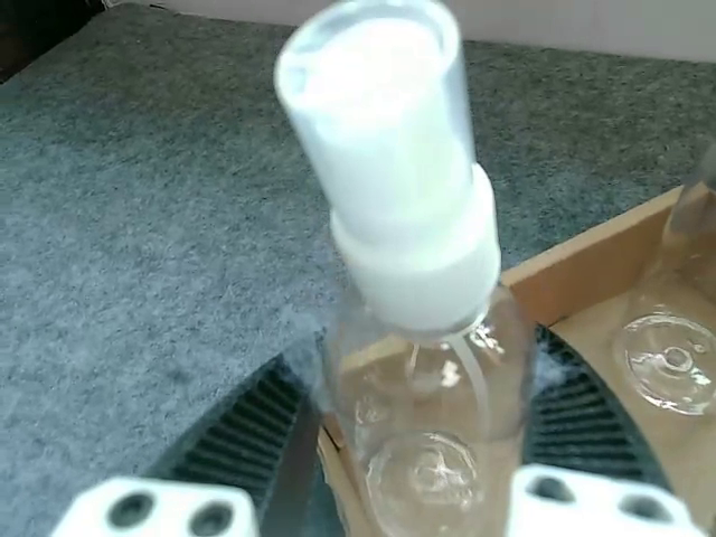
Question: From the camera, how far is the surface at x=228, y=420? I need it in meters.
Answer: 0.096

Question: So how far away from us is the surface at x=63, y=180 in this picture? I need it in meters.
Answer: 0.293

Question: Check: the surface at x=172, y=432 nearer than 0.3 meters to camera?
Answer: Yep.

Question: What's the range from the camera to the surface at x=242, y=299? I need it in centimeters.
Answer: 22.2

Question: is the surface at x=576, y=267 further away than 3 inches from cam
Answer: Yep.

